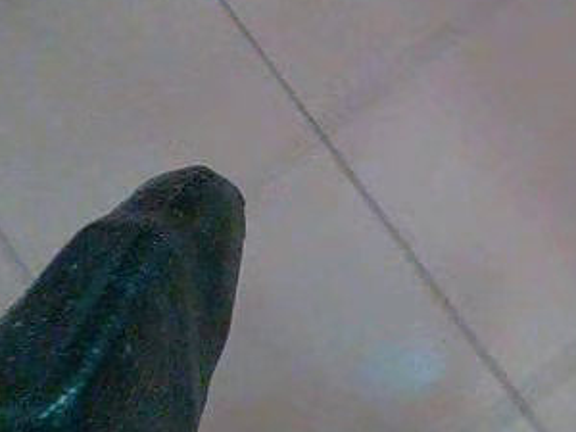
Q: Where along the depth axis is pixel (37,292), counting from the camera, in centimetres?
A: Roughly 7.3 cm.
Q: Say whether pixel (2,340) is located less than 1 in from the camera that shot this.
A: No.
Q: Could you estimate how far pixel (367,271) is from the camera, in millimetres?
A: Pixel (367,271) sits about 676 mm away.
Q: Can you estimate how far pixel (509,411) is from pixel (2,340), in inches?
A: Around 24.5 in, point to point.
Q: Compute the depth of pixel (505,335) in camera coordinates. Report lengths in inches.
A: 25.3 in.
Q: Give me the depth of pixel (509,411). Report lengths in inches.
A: The camera is 25.0 in from pixel (509,411).
